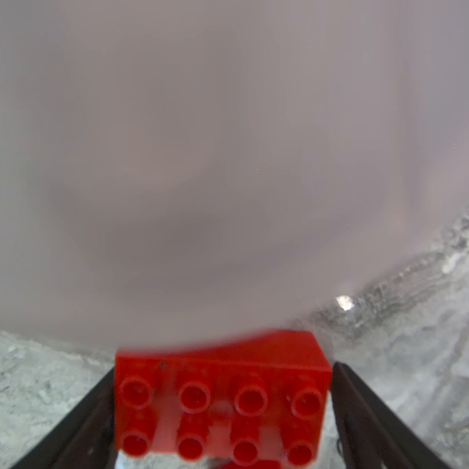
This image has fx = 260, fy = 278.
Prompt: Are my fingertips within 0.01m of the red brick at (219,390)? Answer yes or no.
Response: no

